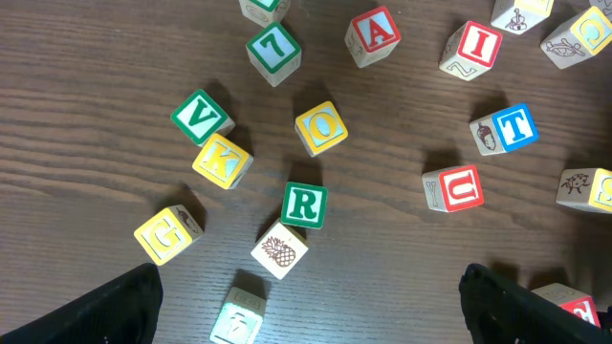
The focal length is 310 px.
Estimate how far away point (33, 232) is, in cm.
23.7
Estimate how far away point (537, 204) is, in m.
0.263
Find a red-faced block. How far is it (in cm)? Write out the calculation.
Position in the image: (451, 184)
Edge pixels: (425, 195), (480, 183)
Span in the image = sqrt((480 - 425)^2 + (195 - 183)^2) = 56 px
Actual span: about 4.1 cm
Distance from the camera = focal length * actual span / span in the image = 310 * 4.1 / 56 = 22.7 cm
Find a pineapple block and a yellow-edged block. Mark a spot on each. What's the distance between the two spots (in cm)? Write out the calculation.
Pineapple block: at (281, 247), depth: about 21.8 cm
Yellow-edged block: at (222, 162), depth: about 21.8 cm
Gap across the image: about 7.3 cm
Depth gap = 21.8 - 21.8 = 0.0 cm
Straight-line distance = sqrt(gap across the image^2 + depth gap^2) = sqrt(7.3^2 + 0.0^2) = 7.3 cm
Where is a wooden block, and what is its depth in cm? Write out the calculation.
Position in the image: (166, 234)
Edge pixels: (155, 216), (182, 251)
Span in the image = sqrt((182 - 155)^2 + (251 - 216)^2) = 44 px
Actual span: about 3.0 cm
Distance from the camera = focal length * actual span / span in the image = 310 * 3.0 / 44 = 21.1 cm
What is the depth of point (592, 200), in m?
0.235
